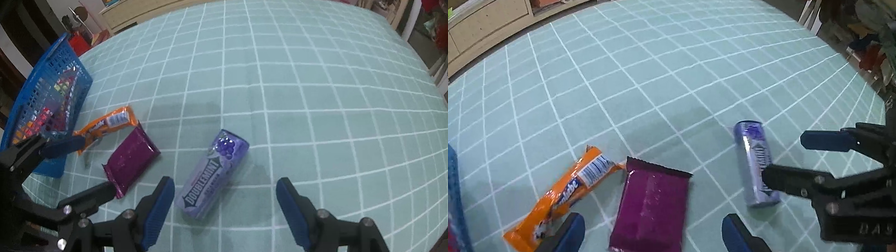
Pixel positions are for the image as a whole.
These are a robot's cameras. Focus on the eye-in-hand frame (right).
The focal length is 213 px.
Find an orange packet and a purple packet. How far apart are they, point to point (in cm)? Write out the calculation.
Orange packet: at (566, 196), depth ≈ 13.9 cm
Purple packet: at (651, 212), depth ≈ 14.6 cm
Difference across the image ≈ 6.1 cm
Depth difference = 14.6 - 13.9 = 0.7 cm
Distance = √(difference across the image² + depth difference²) = √(6.1² + 0.7²) = 6.1 cm
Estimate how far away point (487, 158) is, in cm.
17.0
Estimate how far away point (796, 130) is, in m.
0.202
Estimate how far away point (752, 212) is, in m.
0.158
